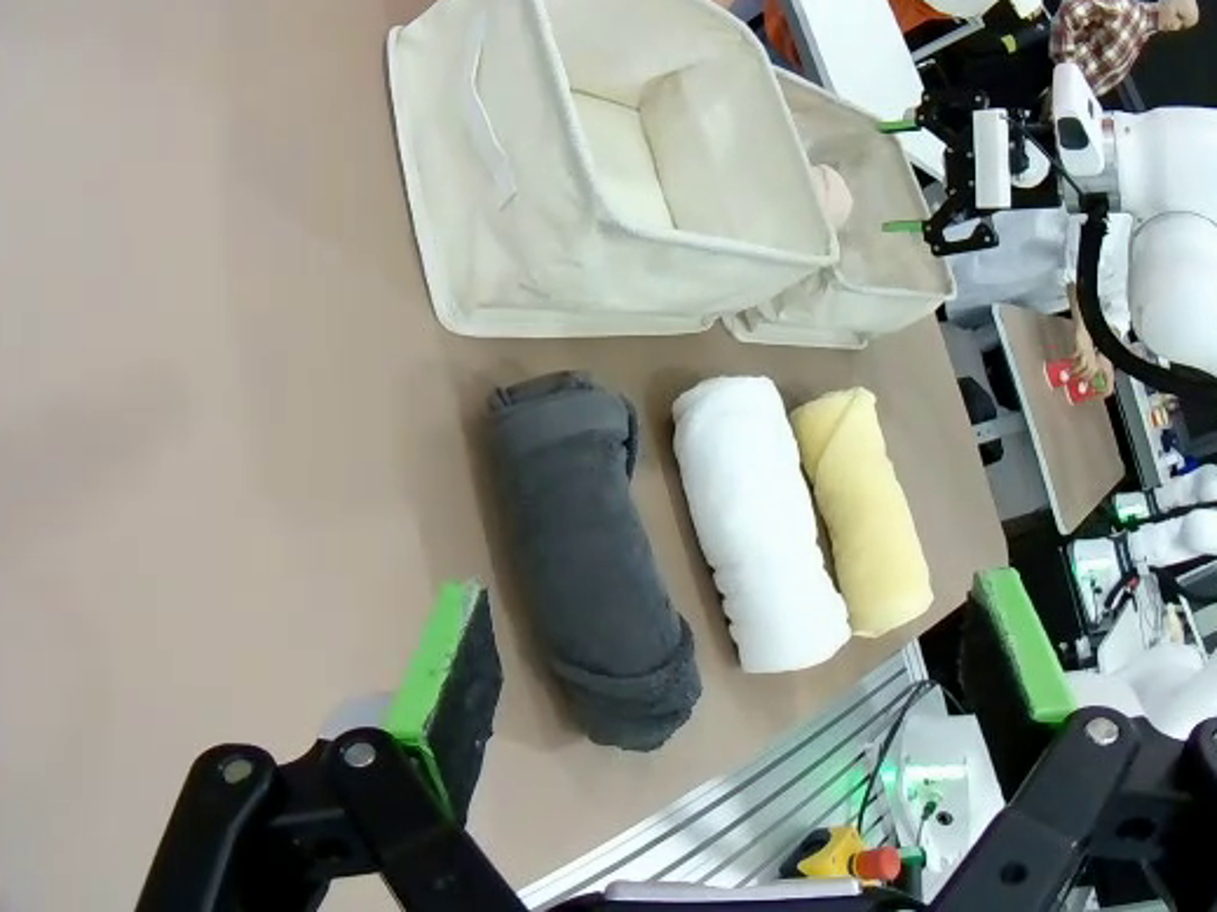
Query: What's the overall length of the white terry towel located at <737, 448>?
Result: It's 8.1 inches long.
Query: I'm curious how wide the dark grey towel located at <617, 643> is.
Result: 2.9 inches
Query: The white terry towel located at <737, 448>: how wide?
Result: It measures about 3.3 inches.
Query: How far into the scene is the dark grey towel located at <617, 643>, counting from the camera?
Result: The camera is 16.5 inches from the dark grey towel located at <617, 643>.
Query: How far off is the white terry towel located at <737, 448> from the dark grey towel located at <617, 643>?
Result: Around 7.4 inches.
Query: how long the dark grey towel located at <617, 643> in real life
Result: I'd put the dark grey towel located at <617, 643> at 8.3 inches.
